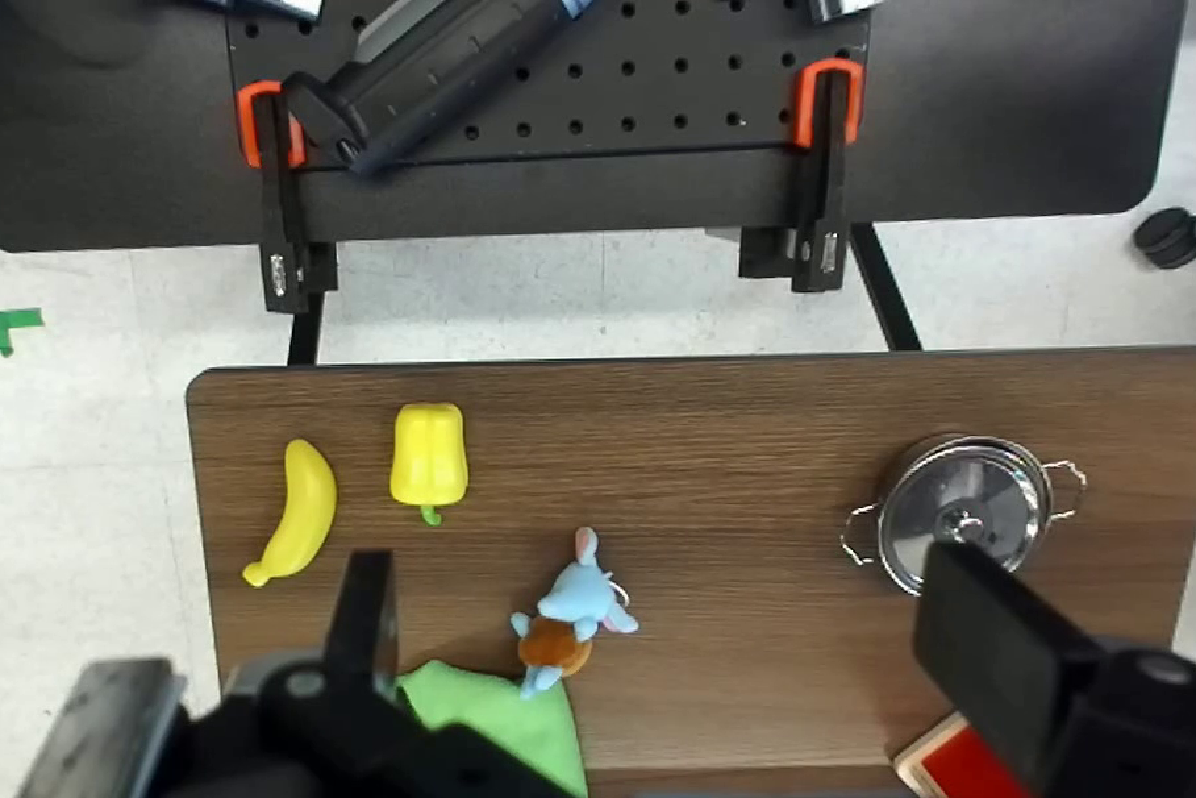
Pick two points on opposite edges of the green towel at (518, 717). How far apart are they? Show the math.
Actual span ~ 12.0 cm
Edges: (416, 669), (578, 746)
Apparent span = sqrt((578 - 416)**2 + (746 - 669)**2) = 179 px
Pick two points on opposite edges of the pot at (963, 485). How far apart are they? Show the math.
Actual span ~ 10.4 cm
Edges: (890, 576), (1025, 449)
Apparent span = sqrt((1025 - 890)**2 + (576 - 449)**2) = 185 px
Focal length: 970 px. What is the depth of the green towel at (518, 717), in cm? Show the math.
Depth = focal length * actual span / apparent span = 970 * 12.0 / 179 = 65.0 cm
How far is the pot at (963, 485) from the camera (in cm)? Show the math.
Depth = focal length * actual span / apparent span = 970 * 10.4 / 185 = 54.5 cm
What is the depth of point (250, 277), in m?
1.213
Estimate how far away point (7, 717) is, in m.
1.471
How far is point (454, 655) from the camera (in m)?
0.638
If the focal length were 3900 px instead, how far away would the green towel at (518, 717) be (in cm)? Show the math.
Depth = focal length * actual span / apparent span = 3900 * 12.0 / 179 = 261.5 cm
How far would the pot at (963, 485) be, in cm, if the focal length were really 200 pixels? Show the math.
Depth = focal length * actual span / apparent span = 200 * 10.4 / 185 = 11.2 cm
